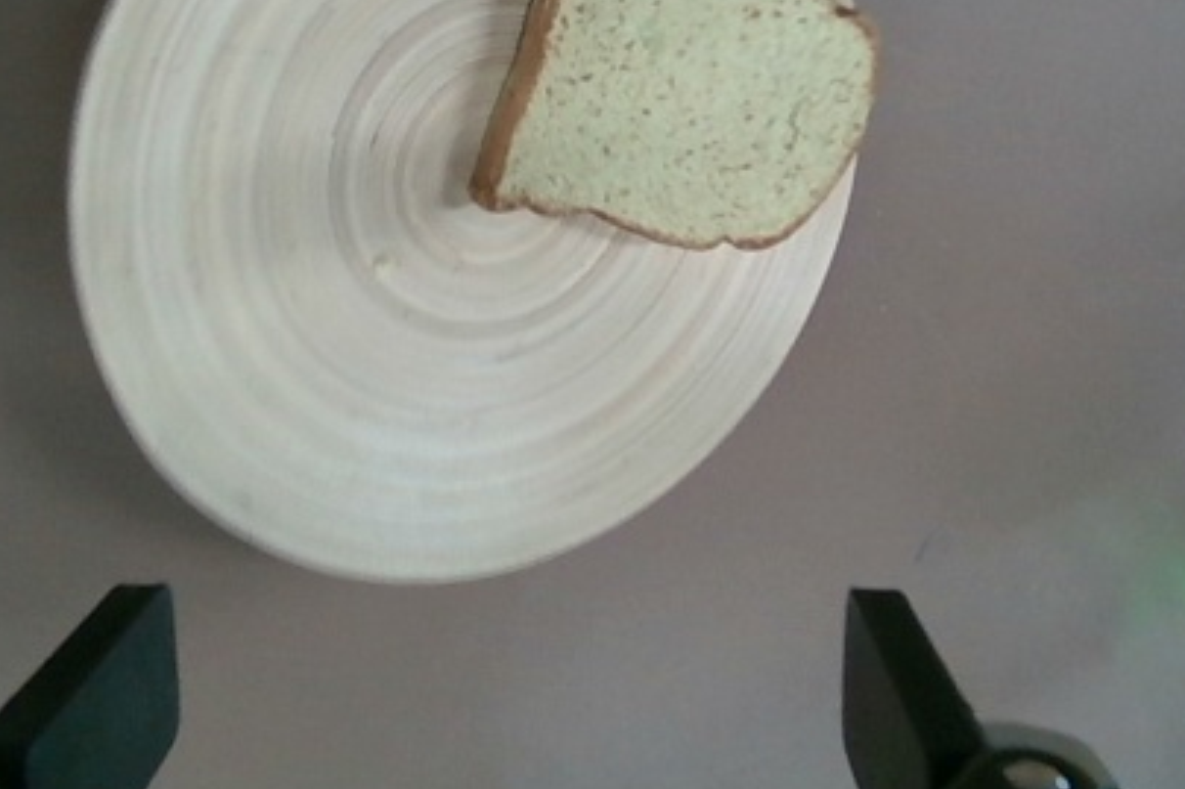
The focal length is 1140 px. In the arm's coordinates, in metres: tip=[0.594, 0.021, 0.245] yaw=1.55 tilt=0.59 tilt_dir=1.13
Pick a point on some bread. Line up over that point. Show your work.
Bread: at (684, 98)
Going straight down, the gripper lands at: (169, 247)
Error right in the image ≈ 0.182 m
Error up in the image ≈ 0.025 m
Image right, in the arm's axes = (cos(yaw), sin(yaw)) = (cos(1.55), sin(1.55)) = (0.021, 1.000)
Image up, in the arm's axes = (-sin(yaw), cos(yaw)) = (-1.000, 0.021)
Move = error right × image right + error up × image up = 0.182 × (0.021, 1.000) + 0.025 × (-1.000, 0.021) = (-0.021, 0.183) m
Target = tip + move = (0.594, 0.021) + (-0.021, 0.183) = (0.573, 0.204) m
Distance to move = √((-0.021)² + 0.183²) = 0.184 m
Lined up to begin with (within 0.02 m)? 0.184 ≥ 0.02, so no
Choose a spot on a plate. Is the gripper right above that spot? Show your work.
Plate: at (400, 382)
Going straight down, the gripper lands at: (169, 247)
Error right in the image ≈ 0.077 m
Error up in the image ≈ -0.071 m
Image right, in the arm's axes = (cos(yaw), sin(yaw)) = (cos(1.55), sin(1.55)) = (0.021, 1.000)
Image up, in the arm's axes = (-sin(yaw), cos(yaw)) = (-1.000, 0.021)
Move = error right × image right + error up × image up = 0.077 × (0.021, 1.000) + (-0.071) × (-1.000, 0.021) = (0.073, 0.076) m
Target = tip + move = (0.594, 0.021) + (0.073, 0.076) = (0.667, 0.097) m
Distance to move = √(0.073² + 0.076²) = 0.105 m
Lined up (within 0.02 m)? 0.105 ≥ 0.02, so no
